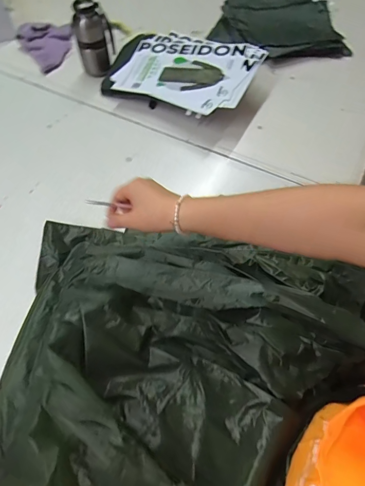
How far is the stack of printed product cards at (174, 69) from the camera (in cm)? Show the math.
Opposite edges: (113, 62), (251, 82)
Actual size: about 33.9 cm
Apparent size = sqrt((251 - 113)^2 + (82 - 62)^2) = 139 px
Focal length: about 340 px
Distance = focal length * actual size / apparent size = 340 * 33.9 / 139 = 82.9 cm
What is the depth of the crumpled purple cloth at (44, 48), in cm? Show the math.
Opposite edges: (15, 37), (71, 37)
Actual size: about 15.5 cm
Apparent size = 71 - 15 = 56 px
Distance = focal length * actual size / apparent size = 340 * 15.5 / 56 = 94.1 cm
